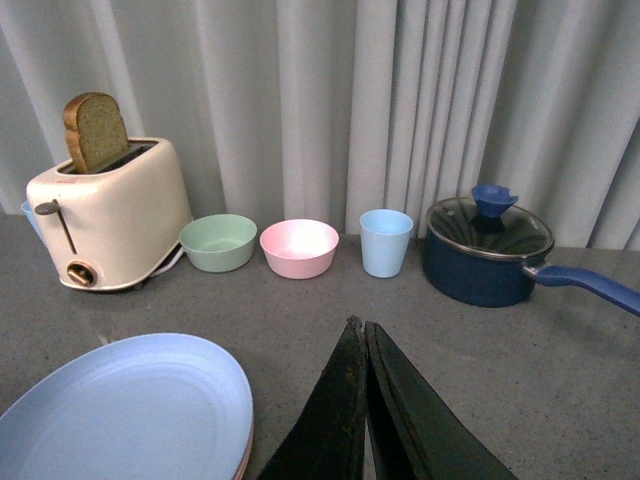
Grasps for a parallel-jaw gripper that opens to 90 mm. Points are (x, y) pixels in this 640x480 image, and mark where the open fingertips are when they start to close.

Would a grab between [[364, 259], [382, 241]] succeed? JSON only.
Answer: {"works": true}

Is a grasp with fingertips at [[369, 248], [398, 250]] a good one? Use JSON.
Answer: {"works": false, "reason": "too_narrow"}

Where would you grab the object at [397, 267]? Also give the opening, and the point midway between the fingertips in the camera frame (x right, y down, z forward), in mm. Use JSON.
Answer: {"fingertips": [[353, 248], [413, 253]], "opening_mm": 82, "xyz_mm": [88, 8, 554]}

